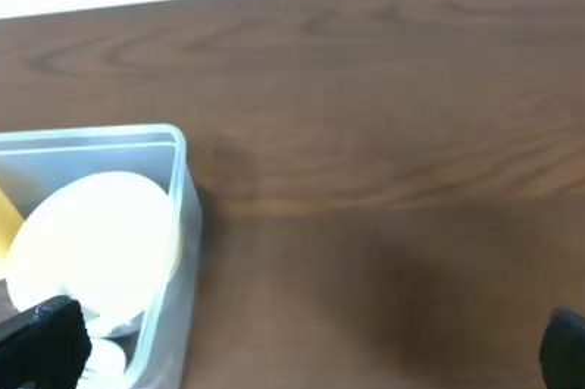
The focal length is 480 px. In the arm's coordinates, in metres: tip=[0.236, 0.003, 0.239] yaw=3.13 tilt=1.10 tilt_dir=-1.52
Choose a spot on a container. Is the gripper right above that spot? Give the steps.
Container: at (172, 272)
Going straight down, the gripper lands: below the picture
Gap right in the picture ≈ -0.112 m
Gap up in the picture ≈ 0.109 m
Picture right, in the arm's axes = (cos(yaw), sin(yaw)) = (cos(3.13), sin(3.13)) = (-1.000, 0.012)
Picture up, in the arm's axes = (-sin(yaw), cos(yaw)) = (-0.012, -1.000)
Move = gap right × picture right + gap up × picture up = -0.112 × (-1.000, 0.012) + 0.109 × (-0.012, -1.000) = (0.111, -0.110) m
Goal = tip + move = (0.236, 0.003) + (0.111, -0.110) = (0.347, -0.107) m
Distance to move = √(0.111² + (-0.110)²) = 0.156 m
Lined up (within 0.02 m)? 0.156 ≥ 0.02, so no
